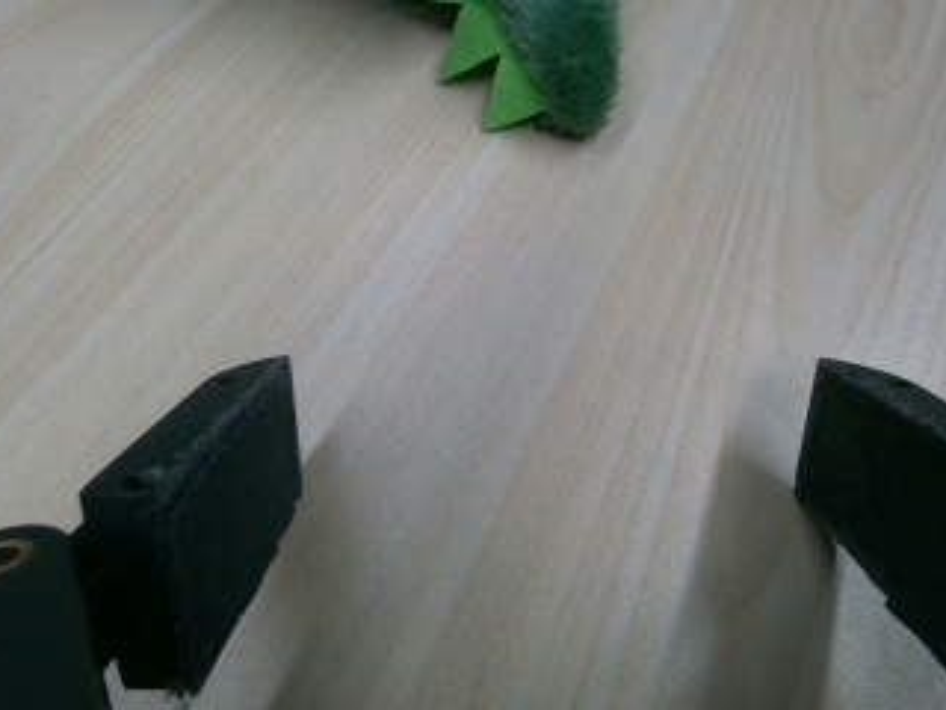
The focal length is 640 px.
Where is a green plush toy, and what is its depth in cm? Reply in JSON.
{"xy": [548, 39], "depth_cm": 12.9}
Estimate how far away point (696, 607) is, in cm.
9.6
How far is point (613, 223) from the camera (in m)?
0.13
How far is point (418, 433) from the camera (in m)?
0.11
